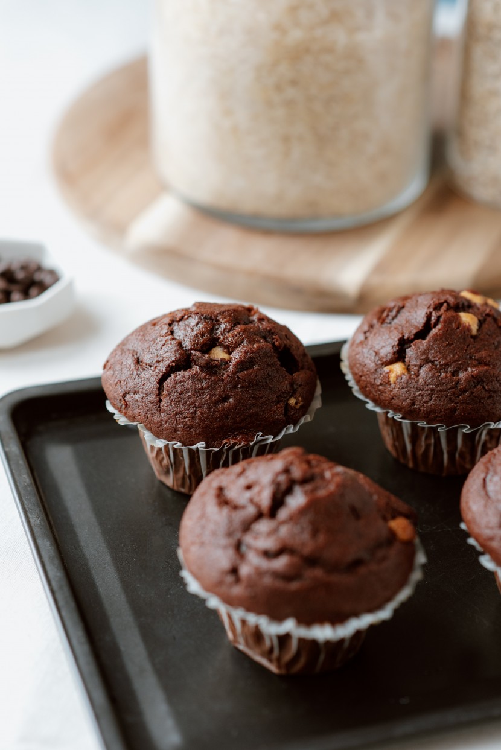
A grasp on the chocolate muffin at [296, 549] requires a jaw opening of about 7 cm.
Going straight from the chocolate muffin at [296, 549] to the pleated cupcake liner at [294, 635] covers 3 cm.
